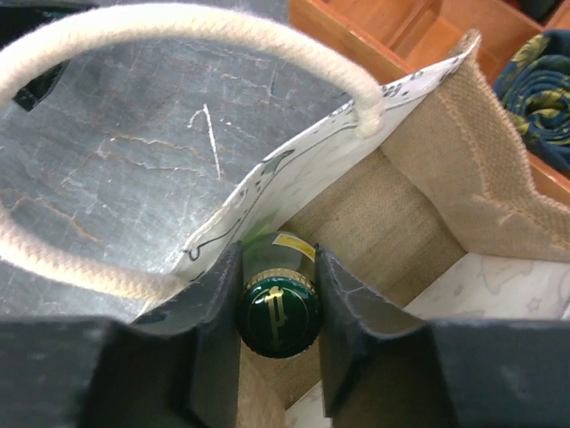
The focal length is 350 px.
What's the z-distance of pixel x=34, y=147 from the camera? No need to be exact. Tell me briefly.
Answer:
Its depth is about 0.30 meters.
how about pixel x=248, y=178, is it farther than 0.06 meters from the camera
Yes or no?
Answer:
yes
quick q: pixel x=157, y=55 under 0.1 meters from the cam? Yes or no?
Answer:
no
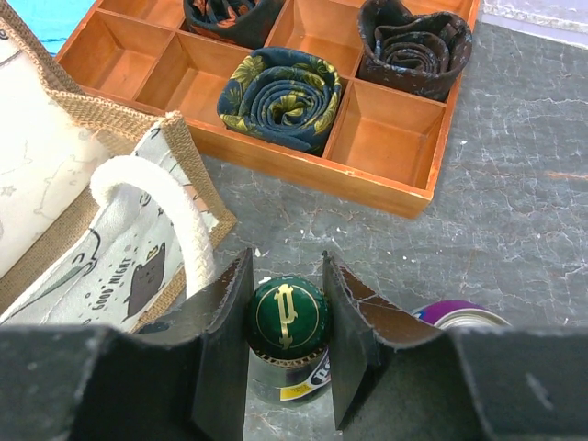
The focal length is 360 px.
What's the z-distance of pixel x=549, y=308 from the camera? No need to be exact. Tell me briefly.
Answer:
Its depth is about 0.29 meters.
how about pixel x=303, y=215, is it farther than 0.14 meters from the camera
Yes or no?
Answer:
yes
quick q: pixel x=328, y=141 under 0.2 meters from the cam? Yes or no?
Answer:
no
